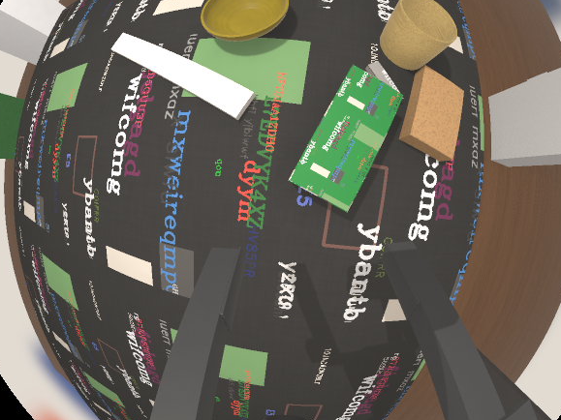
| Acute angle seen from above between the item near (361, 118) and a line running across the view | 62 deg |
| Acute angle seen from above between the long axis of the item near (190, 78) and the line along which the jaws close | 34 deg |
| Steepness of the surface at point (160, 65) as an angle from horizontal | 0 deg |
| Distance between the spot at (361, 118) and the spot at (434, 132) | 87 millimetres |
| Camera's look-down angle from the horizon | 82 deg |
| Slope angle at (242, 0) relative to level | 38 deg |
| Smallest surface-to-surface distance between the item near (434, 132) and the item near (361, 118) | 23 millimetres |
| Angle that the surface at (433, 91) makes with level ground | 0 deg |
